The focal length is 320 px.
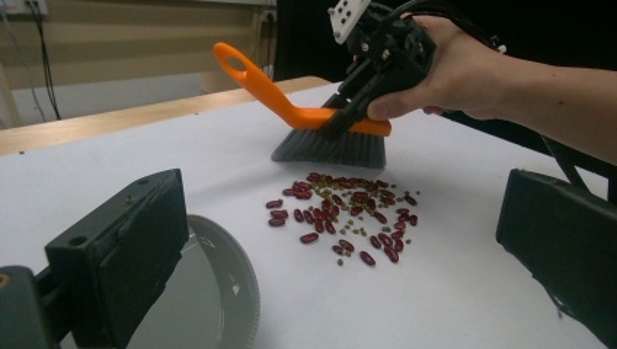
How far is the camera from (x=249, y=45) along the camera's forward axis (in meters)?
1.814

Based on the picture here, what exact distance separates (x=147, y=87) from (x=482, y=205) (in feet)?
5.227

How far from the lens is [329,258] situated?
261mm

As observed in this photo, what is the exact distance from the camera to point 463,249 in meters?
0.296

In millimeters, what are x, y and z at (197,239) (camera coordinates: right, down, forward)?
(-86, 52, 248)

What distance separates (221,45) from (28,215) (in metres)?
0.210

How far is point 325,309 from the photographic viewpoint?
220 mm

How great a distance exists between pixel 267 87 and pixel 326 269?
0.176 metres

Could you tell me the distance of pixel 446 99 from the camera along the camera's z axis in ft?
0.926

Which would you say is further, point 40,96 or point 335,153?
point 40,96

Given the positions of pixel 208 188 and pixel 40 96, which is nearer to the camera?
pixel 208 188

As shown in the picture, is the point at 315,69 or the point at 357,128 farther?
the point at 315,69

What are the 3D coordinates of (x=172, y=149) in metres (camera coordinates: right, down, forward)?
(-0.157, -0.029, 0.366)

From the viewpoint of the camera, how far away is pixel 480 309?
0.790 feet

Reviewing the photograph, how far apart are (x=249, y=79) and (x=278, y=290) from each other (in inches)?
7.38

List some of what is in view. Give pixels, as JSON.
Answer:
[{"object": "brush", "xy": [328, 146]}]

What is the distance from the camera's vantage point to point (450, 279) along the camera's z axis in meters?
0.261

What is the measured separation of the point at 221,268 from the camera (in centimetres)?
22.2
